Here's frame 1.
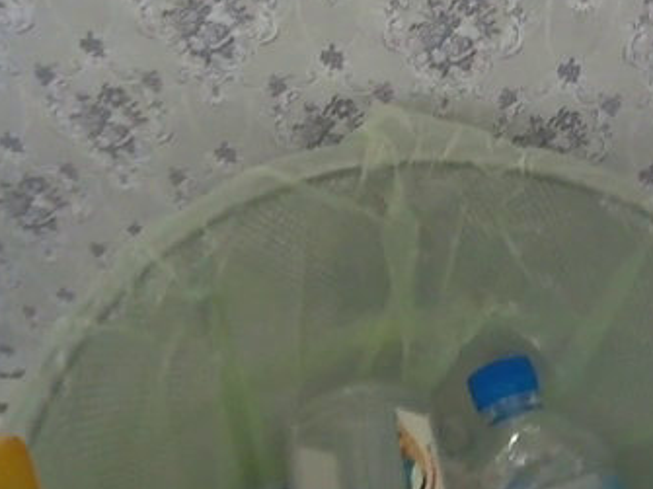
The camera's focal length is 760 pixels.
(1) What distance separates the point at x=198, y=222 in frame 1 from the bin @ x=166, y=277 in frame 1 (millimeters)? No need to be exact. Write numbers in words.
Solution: twenty-two millimetres
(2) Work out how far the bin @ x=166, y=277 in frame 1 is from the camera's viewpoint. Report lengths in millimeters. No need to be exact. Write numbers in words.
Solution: two hundred sixty-nine millimetres
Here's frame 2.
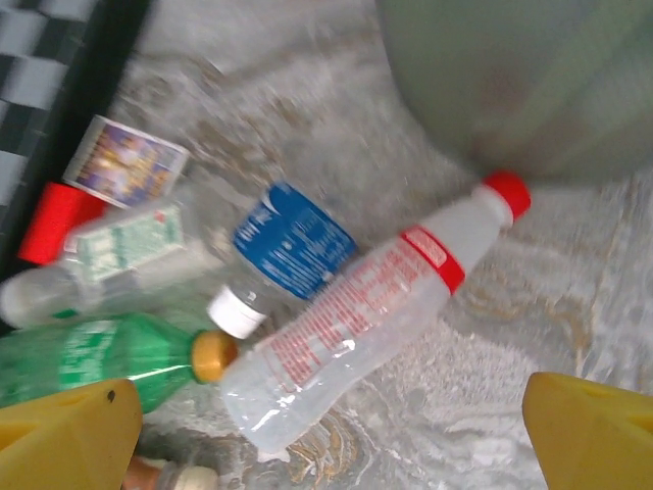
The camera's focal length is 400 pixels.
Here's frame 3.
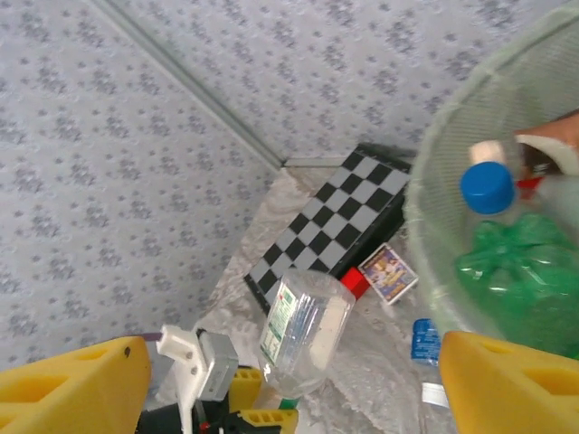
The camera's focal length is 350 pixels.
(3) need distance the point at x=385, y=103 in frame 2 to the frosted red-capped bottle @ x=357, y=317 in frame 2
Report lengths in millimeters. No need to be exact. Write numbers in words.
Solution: one hundred sixty-five millimetres
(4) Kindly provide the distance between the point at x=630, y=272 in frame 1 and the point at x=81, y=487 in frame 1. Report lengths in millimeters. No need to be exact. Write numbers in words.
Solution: two hundred eleven millimetres
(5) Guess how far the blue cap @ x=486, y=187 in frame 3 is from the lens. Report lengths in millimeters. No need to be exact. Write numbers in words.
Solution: two hundred nineteen millimetres
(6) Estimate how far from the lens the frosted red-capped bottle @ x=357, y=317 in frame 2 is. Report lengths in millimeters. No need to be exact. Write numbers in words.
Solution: two hundred three millimetres
